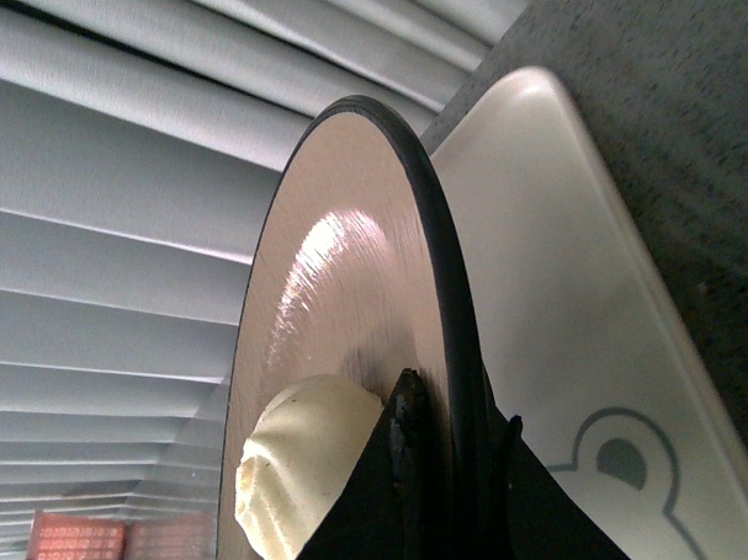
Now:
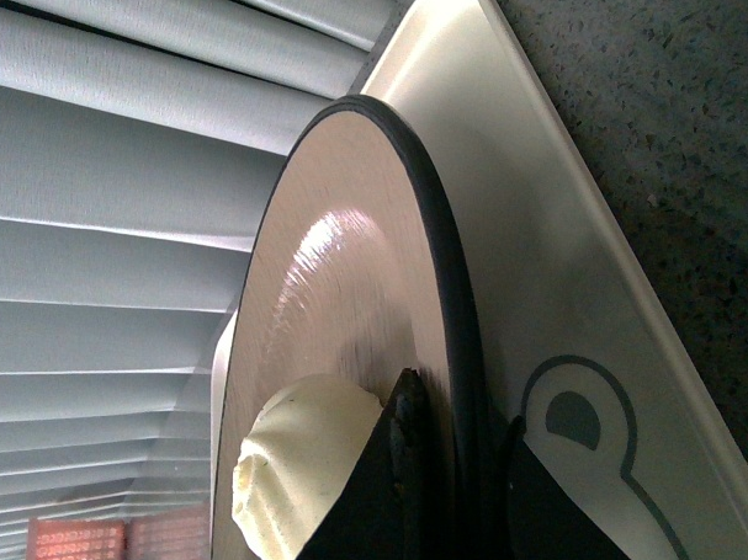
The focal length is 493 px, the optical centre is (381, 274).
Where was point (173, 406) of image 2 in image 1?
[193, 414]
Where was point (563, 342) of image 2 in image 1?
[616, 396]
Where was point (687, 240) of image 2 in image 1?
[729, 325]
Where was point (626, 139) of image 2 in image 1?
[681, 234]
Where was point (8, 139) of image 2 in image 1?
[103, 159]
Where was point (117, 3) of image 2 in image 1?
[230, 58]
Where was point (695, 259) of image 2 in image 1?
[736, 341]
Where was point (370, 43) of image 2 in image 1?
[437, 106]
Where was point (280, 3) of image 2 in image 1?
[367, 67]
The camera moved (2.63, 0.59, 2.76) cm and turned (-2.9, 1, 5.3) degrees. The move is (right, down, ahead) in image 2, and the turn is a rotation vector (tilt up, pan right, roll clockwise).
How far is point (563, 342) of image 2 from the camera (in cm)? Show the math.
In image 1: (616, 396)
Lens distortion: small
Without the rotation = (616, 396) rotated by (2.9, -1, -5.3) degrees = (612, 348)
Parallax in x = 612 − 563 = 49 px
Pixels from centre = 612 − 381 = 231 px
Depth = (focal length × move right − pixels from centre × move ahead) ÷ parallax = (493 × 2.63 − 231 × 2.76) ÷ 49 = (1296.59 − 637.56) ÷ 49 = 659.03 ÷ 49 = 13.4 cm
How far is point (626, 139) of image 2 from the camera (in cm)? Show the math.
In image 1: (681, 234)
Lens distortion: small
Without the rotation = (681, 234) rotated by (2.9, -1, -5.3) degrees = (665, 182)
Parallax in y = 182 − 139 = 43 px
Pixels from centre = 182 − 274 = -92 px
Depth = (focal length × move down − pixels from centre × move ahead) ÷ parallax = (493 × 0.59 − (-92) × 2.76) ÷ 43 = (290.87 − (-253.92)) ÷ 43 = 544.79 ÷ 43 = 12.7 cm
